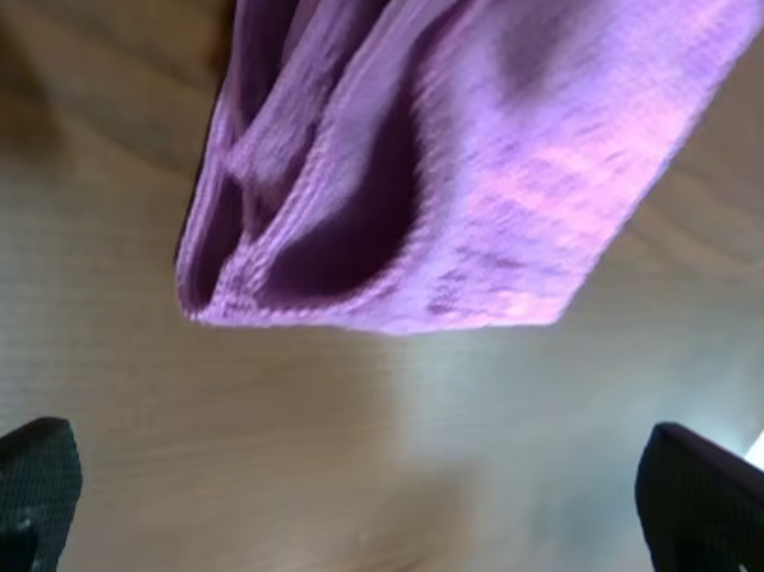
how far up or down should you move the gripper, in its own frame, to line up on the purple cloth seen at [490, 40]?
up 5.5 cm
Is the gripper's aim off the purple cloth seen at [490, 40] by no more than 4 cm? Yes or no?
no
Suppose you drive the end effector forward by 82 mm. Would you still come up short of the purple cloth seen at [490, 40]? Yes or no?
no
